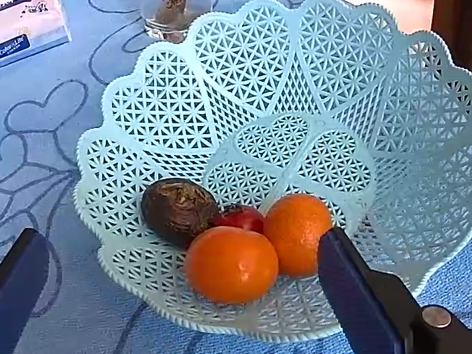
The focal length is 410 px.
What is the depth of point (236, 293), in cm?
15.5
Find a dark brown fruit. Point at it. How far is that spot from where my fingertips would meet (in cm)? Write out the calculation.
Where the fingertips would meet: pixel (181, 239), depth: about 12.9 cm
Dark brown fruit: pixel (178, 208), depth: about 20.3 cm
Forward = object depth - fingertip depth = 20.3 - 12.9 = 7.4 cm
Right of the fingertips: about -0.1 cm
Down from the fingertips: about 0.5 cm
Straight-line distance = sqrt(forward^2 + right^2 + down^2) = sqrt(7.4^2 + (-0.1)^2 + 0.5^2) = 7.4 cm
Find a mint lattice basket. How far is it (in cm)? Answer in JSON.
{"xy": [319, 100], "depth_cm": 26.2}
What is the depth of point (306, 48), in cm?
26.7
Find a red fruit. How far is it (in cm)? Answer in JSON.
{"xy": [252, 218], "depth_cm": 19.5}
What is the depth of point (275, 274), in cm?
15.9
